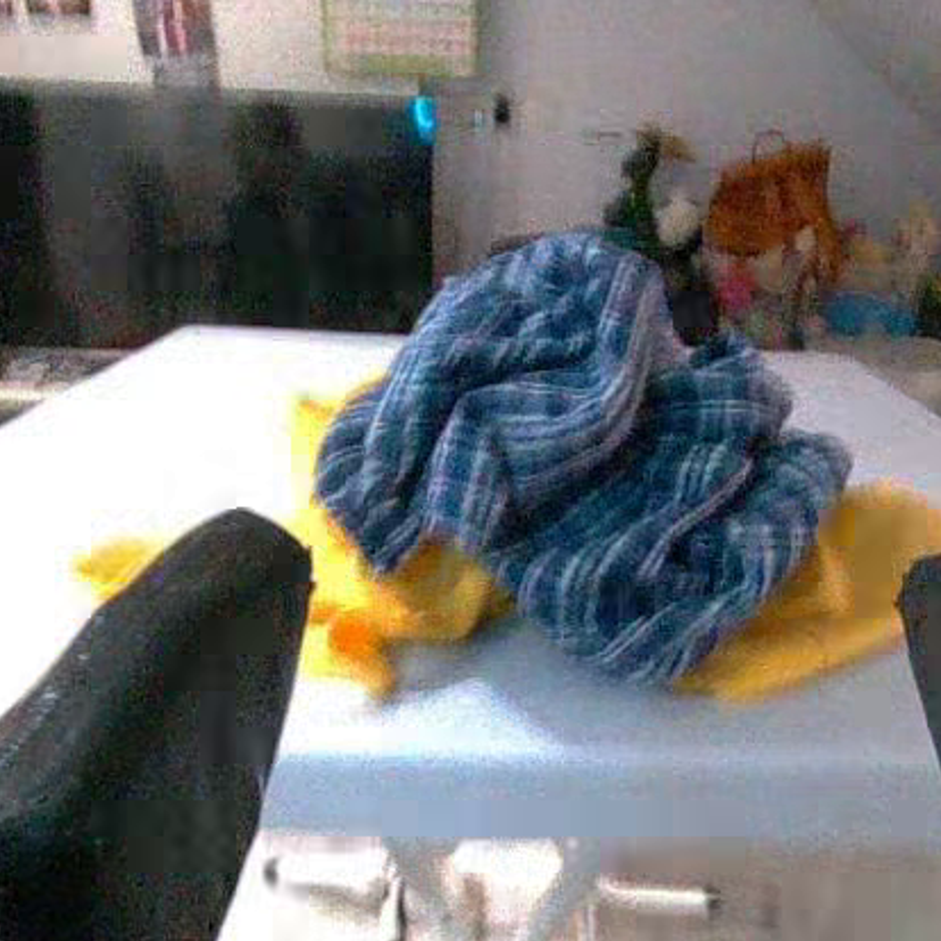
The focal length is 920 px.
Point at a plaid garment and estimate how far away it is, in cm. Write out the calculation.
Location: (621, 471)
Endpoints: (414, 333), (754, 615)
Span in pixels = √((754 - 414)² + (615 - 333)²) = 442 px
Actual span ≈ 16.3 cm
Distance = focal length · actual span / span in pixels = 920 · 16.3 / 442 = 33.9 cm
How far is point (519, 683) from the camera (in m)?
0.375
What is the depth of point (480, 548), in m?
0.325
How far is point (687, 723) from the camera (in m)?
0.352
